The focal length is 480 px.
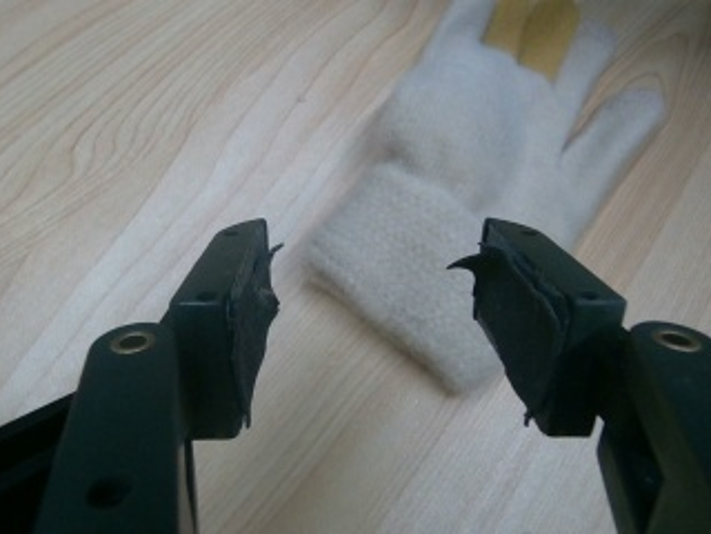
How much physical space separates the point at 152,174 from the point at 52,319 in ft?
0.209

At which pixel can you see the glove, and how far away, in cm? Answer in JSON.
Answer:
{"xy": [492, 156], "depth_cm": 17.5}

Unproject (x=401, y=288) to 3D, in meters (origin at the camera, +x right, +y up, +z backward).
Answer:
(0.015, -0.007, -0.158)

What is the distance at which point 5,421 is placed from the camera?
0.143 meters

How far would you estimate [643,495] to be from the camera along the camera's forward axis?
0.067 m

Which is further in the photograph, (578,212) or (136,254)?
(578,212)

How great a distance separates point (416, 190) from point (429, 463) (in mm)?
89

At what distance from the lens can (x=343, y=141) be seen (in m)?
0.200

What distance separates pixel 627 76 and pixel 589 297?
0.204 meters

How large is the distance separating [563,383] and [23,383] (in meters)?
0.155

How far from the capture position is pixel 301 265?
0.175 m

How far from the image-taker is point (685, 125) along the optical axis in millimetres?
225

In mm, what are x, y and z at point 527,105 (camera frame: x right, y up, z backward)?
(70, 65, -197)

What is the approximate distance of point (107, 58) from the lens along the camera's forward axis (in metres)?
0.207

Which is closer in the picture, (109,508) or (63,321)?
(109,508)

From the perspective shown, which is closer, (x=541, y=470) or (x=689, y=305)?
(x=541, y=470)

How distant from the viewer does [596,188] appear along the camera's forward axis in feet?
0.670

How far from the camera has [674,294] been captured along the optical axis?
0.614 ft
